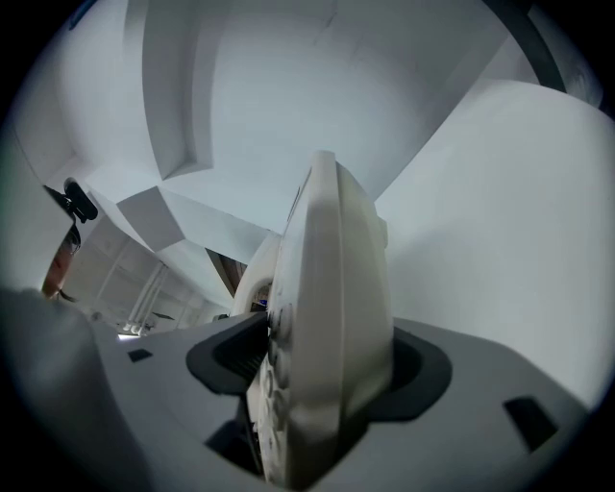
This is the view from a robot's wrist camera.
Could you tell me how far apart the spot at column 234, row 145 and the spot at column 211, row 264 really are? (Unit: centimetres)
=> Approx. 94.5 cm
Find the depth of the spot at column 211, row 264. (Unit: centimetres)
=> Approx. 102.0 cm
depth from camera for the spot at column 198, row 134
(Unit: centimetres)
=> Approx. 37.3 cm
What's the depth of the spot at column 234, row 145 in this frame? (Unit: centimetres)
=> Approx. 41.1 cm
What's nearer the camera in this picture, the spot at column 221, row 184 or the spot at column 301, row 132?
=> The spot at column 301, row 132
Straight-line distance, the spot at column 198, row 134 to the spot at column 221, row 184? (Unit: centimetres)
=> Approx. 21.8 cm
